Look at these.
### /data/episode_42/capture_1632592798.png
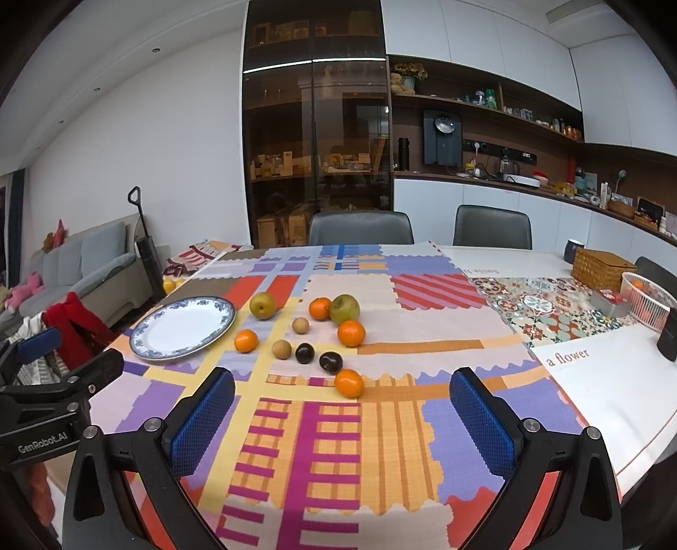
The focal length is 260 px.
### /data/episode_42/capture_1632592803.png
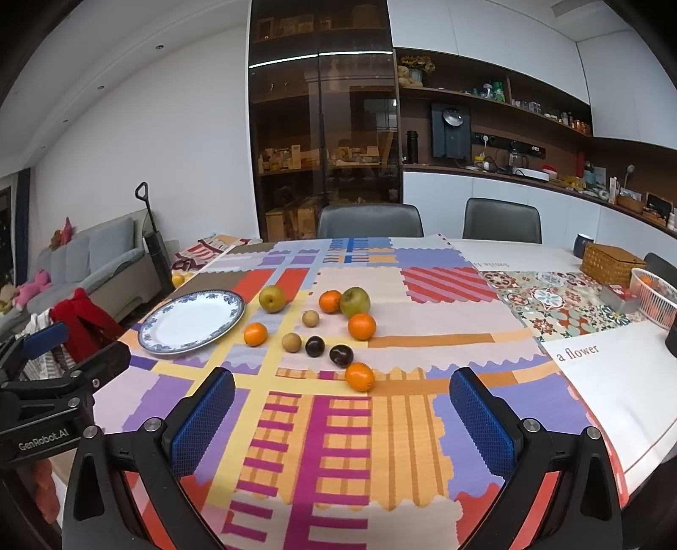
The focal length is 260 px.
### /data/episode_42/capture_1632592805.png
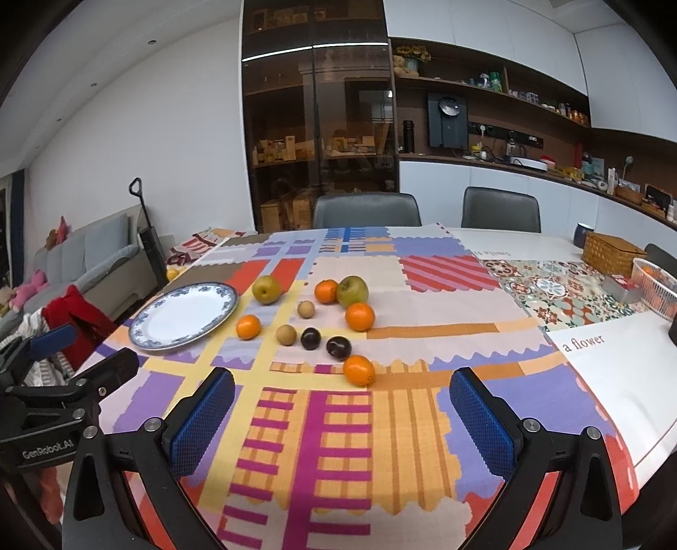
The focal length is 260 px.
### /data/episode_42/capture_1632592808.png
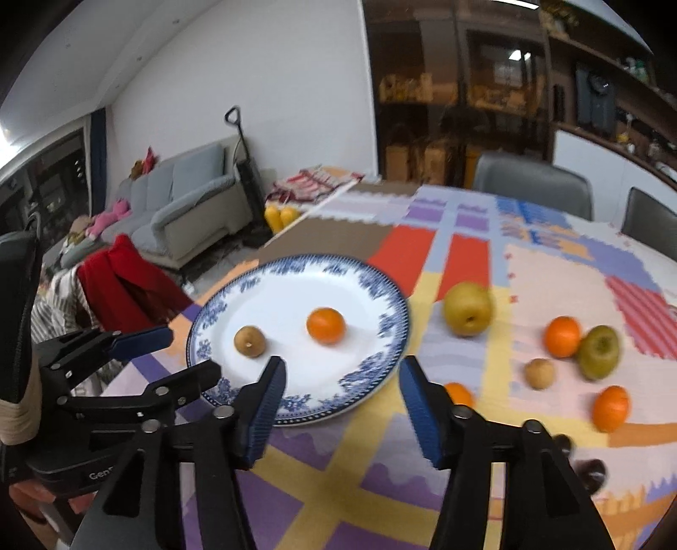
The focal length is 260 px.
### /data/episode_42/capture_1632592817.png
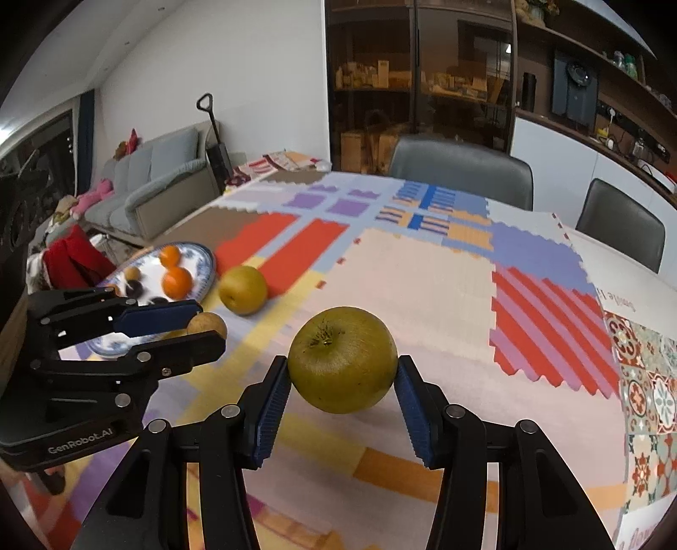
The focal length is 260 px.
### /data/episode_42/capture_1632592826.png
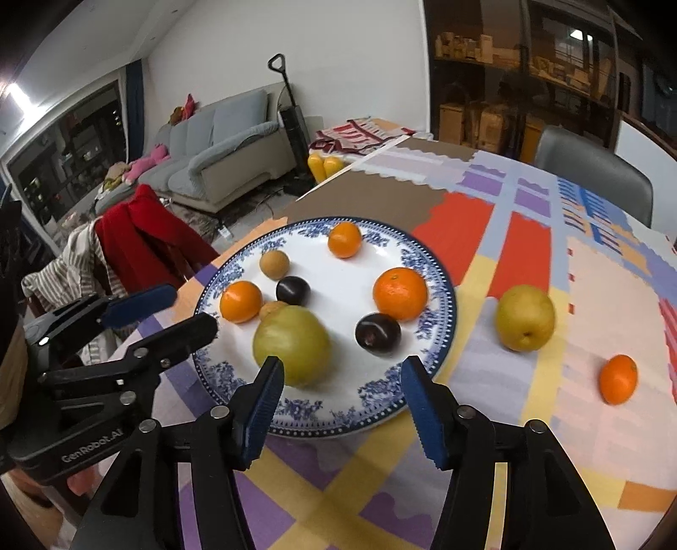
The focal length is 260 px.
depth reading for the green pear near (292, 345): 140 millimeters
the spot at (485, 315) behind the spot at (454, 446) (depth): 126 millimeters
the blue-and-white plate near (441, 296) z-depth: 192 millimeters
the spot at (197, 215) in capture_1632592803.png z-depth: 1782 millimeters
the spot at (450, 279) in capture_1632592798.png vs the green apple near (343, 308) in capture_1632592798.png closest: the green apple near (343, 308) in capture_1632592798.png
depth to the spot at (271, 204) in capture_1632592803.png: 1546 millimeters
